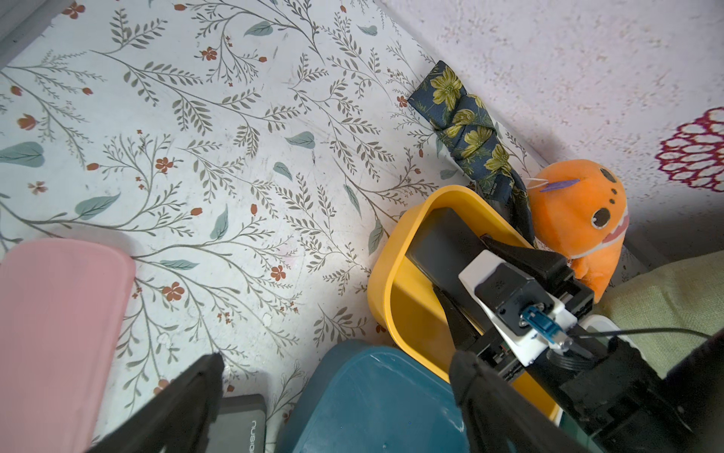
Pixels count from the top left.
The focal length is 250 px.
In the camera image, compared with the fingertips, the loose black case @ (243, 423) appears lower.
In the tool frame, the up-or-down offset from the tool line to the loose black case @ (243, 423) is 137 millimetres down.
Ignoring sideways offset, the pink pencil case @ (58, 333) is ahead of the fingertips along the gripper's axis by 66 millimetres.
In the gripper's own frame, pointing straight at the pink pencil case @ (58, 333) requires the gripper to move down.
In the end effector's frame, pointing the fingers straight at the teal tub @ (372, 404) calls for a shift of 29 millimetres right and 182 millimetres down.
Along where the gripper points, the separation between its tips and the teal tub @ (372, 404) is 91 millimetres.
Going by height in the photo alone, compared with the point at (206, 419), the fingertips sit higher.
